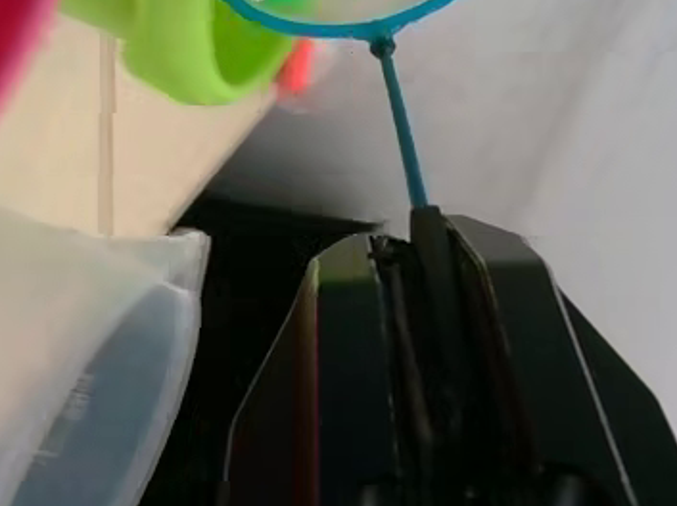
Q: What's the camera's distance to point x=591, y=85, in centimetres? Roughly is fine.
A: Its depth is about 80cm.
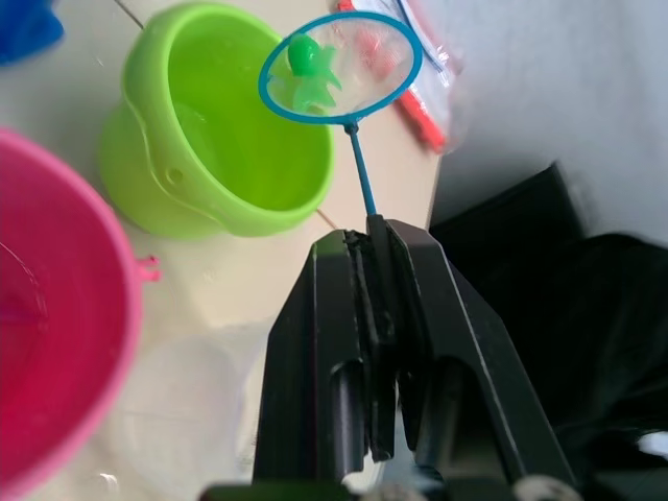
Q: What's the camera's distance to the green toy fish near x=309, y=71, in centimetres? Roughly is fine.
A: Its depth is about 18cm.
